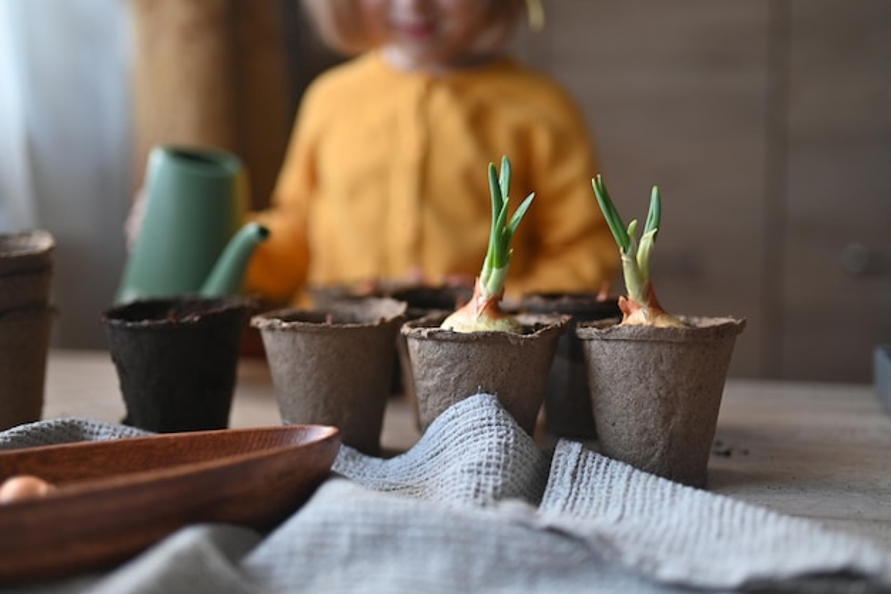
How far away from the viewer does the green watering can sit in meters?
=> 1.17
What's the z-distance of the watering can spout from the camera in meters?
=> 1.08
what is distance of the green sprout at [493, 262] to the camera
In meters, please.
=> 0.83
